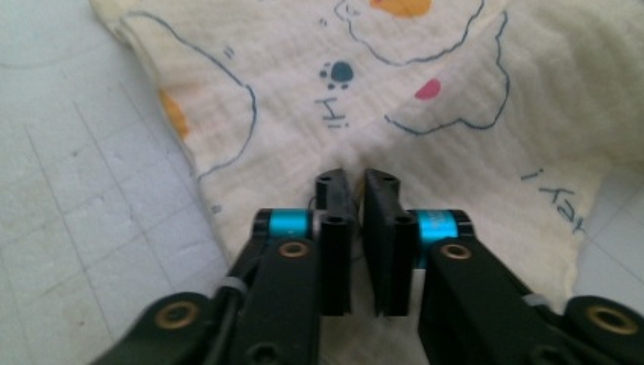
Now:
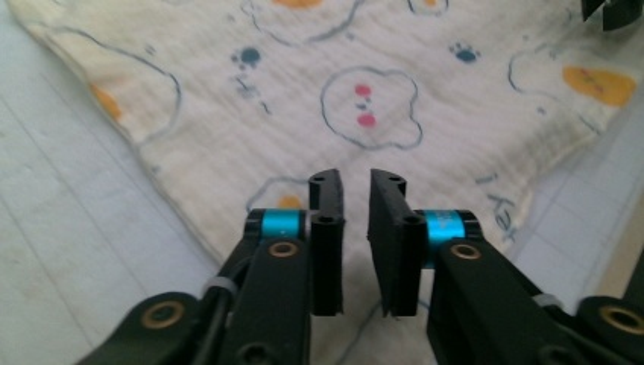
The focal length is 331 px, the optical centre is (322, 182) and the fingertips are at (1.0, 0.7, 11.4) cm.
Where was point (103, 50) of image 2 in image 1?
[179, 47]
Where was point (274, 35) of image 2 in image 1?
[372, 49]
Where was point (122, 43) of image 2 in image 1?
[200, 39]
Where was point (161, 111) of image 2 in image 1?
[232, 135]
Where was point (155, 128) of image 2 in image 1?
[223, 156]
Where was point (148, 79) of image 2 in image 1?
[222, 90]
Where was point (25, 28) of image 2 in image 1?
[106, 26]
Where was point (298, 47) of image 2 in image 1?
[399, 68]
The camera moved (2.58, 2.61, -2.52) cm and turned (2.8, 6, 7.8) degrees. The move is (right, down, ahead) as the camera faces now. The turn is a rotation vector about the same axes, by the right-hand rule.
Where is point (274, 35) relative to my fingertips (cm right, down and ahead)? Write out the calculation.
Match in image 1: (372, 49)
Lens distortion: small
With the camera's turn undone = (372, 49) rotated by (-2.8, -6, -7.8) degrees = (320, 65)
Disparity in x = 320 - 274 = 46 px
Pixels from centre = 320 - 322 = -2 px
Depth = (focal length * move right - pixels from centre * move ahead) / disparity = (331 * 2.58 - (-2) * (-2.52)) / 46 = (853.98 - 5.04) / 46 = 848.94 / 46 = 18.5 cm
Right of the camera = (x - centre x) * depth / focal length = (274 - 322) * 18.5 / 331 = -2.7 cm
Down from the camera = (y - centre y) * depth / focal length = (35 - 182) * 18.5 / 331 = -8.2 cm
From the fingertips = (right, down, depth) - fingertips = (-2.7, -8.2, 18.5) - (1.0, 0.7, 11.4) = (-3.7, -8.9, 7.1) cm
Between the fingers? no
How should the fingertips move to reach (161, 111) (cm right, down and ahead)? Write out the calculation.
Match in image 1: (232, 135)
Lens distortion: small
With the camera's turn undone = (232, 135) rotated by (-2.8, -6, -7.8) degrees = (189, 165)
Disparity in y = 165 - 111 = 54 px
Pixels from centre = 165 - 182 = -17 px
Depth = (focal length * move down - pixels from centre * move ahead) / disparity = (331 * 2.61 - (-17) * (-2.52)) / 54 = (863.91 - 42.84) / 54 = 821.07 / 54 = 15.2 cm
Right of the camera = (x - centre x) * depth / focal length = (161 - 322) * 15.2 / 331 = -7.4 cm
Down from the camera = (y - centre y) * depth / focal length = (111 - 182) * 15.2 / 331 = -3.3 cm
From the fingertips = (right, down, depth) - fingertips = (-7.4, -3.3, 15.2) - (1.0, 0.7, 11.4) = (-8.4, -4.0, 3.8) cm
Between the fingers? no
